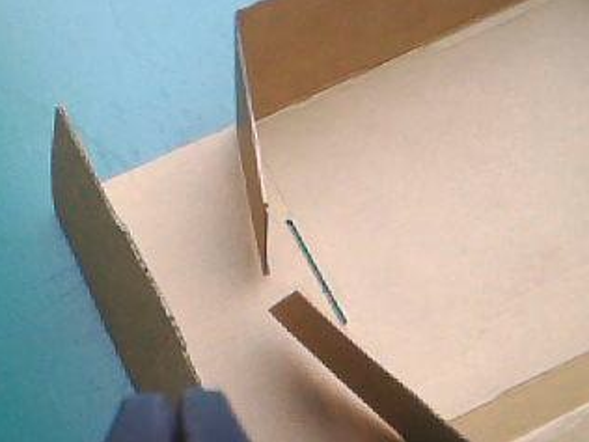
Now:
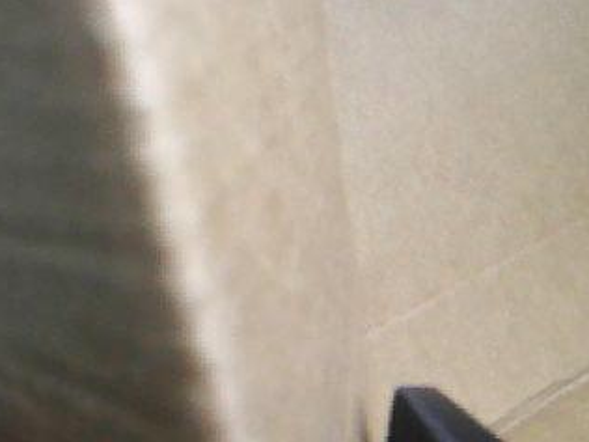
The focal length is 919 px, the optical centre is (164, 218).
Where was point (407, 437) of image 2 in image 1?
on the gripper
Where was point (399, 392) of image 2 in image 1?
on the gripper
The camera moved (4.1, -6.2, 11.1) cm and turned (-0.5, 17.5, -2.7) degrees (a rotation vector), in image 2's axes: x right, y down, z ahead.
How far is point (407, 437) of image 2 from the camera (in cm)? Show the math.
Same point in image 1: it moves with the camera, so can't triangulate
Estimated depth ≈ 10.8 cm
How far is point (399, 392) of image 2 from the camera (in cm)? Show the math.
Same point in image 1: it moves with the camera, so can't triangulate
Estimated depth ≈ 11.3 cm
